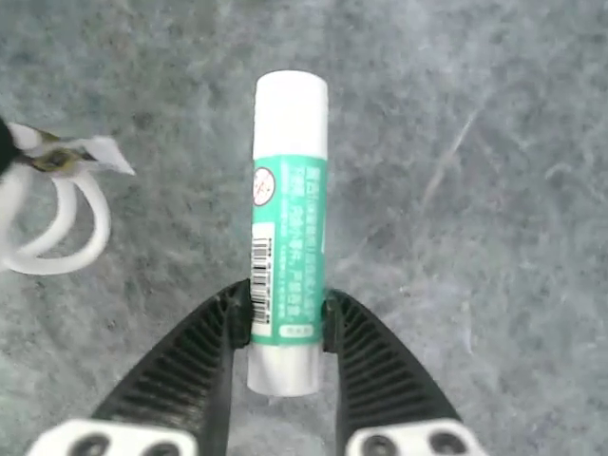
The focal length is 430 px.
Tell me the width of the green-and-white glue stick in the real world. Answer in a sentence.
=> The green-and-white glue stick has a width of 2cm.
How long is the green-and-white glue stick physically? Answer in a sentence.
=> Tip to tip, the green-and-white glue stick measures about 9cm.
